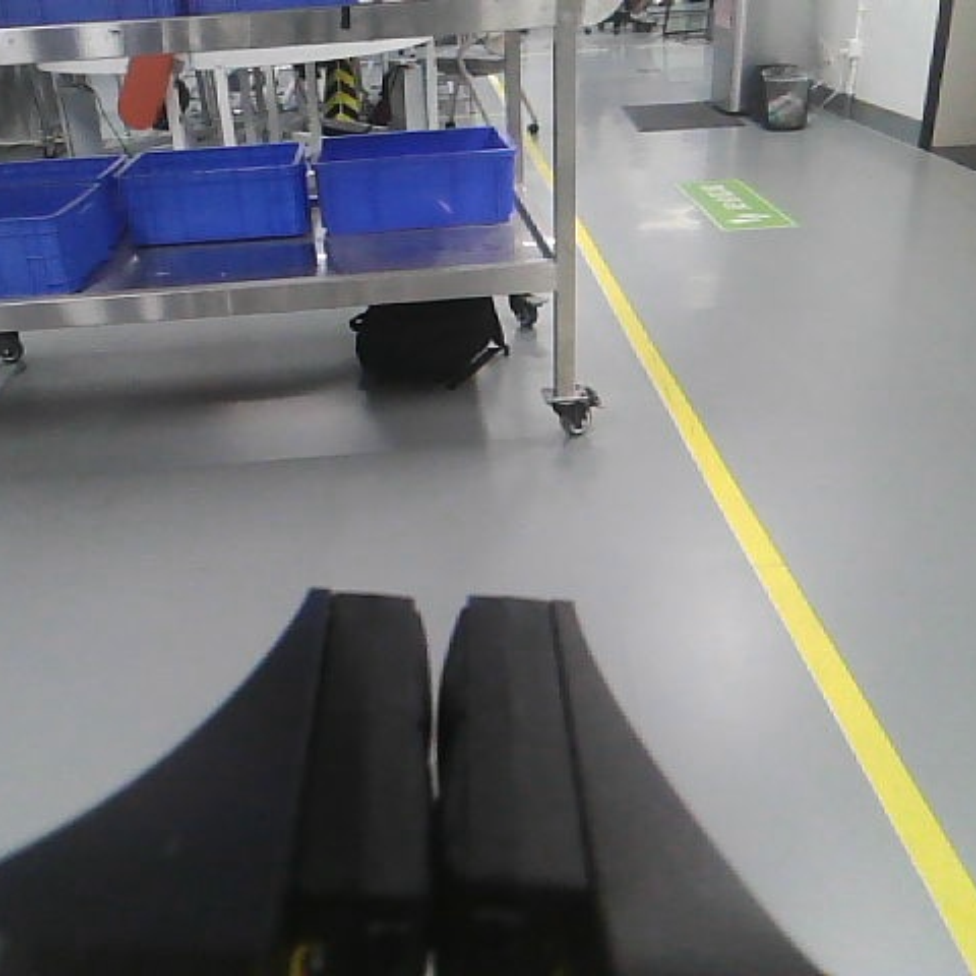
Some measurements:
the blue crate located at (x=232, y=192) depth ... 223.7 centimetres
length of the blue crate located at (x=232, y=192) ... 40.2 centimetres
